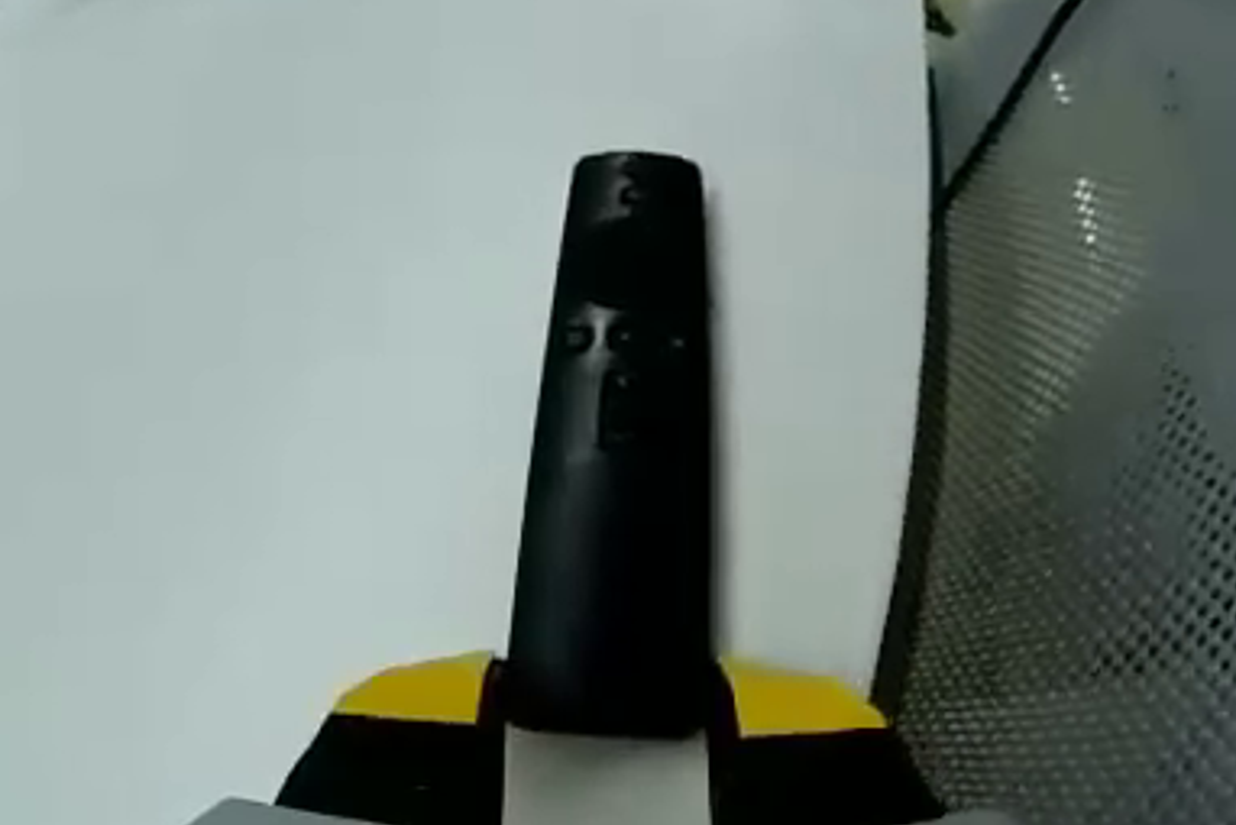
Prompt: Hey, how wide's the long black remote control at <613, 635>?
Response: ~3.6 centimetres

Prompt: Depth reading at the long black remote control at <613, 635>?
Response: ~10.9 centimetres

